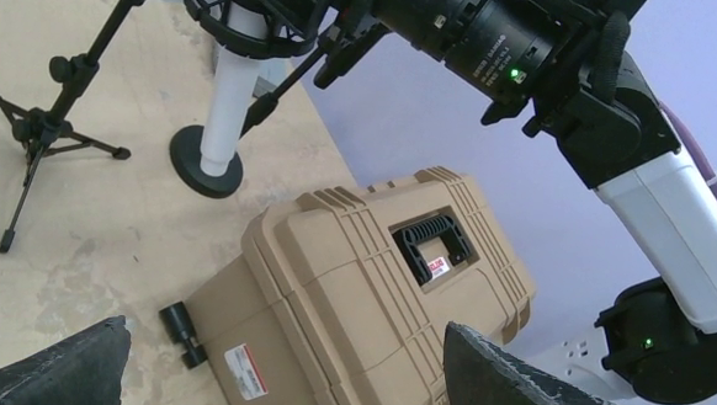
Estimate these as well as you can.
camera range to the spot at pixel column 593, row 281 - 32 inches.
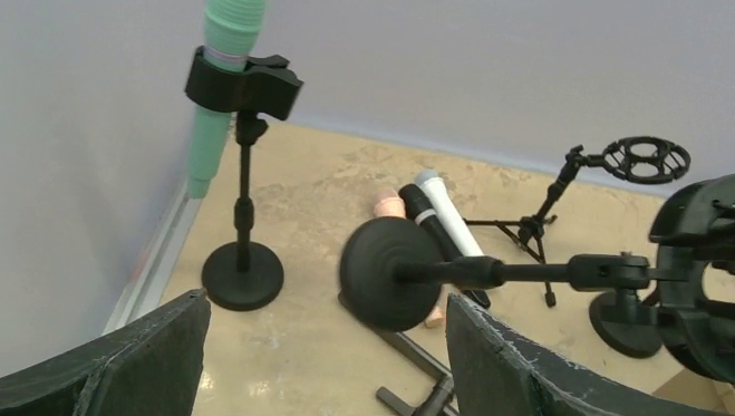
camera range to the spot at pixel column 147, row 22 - 23 inches.
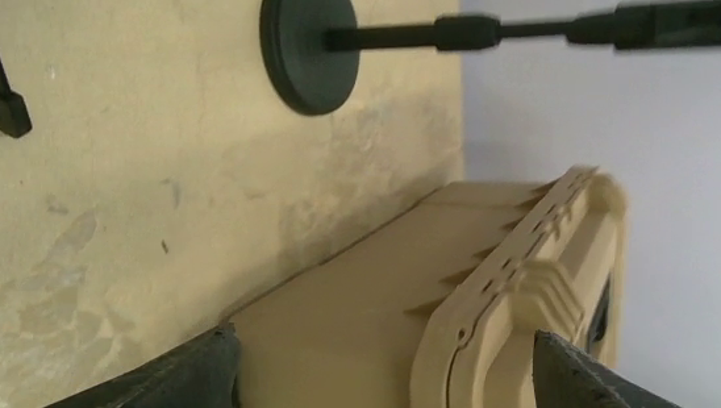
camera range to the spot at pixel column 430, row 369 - 11 inches.
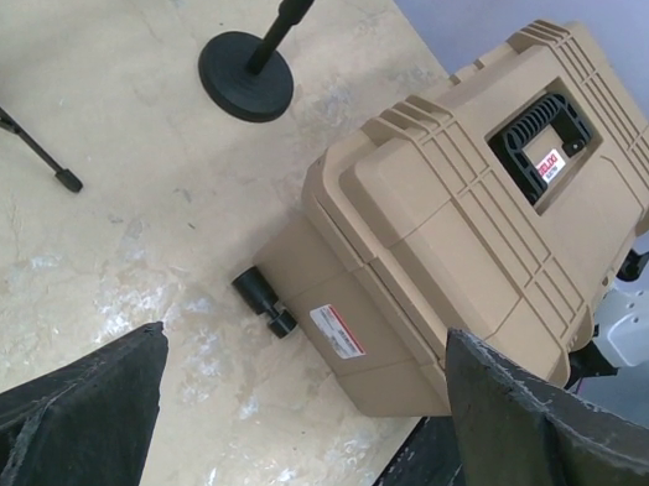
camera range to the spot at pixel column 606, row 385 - 29 inches.
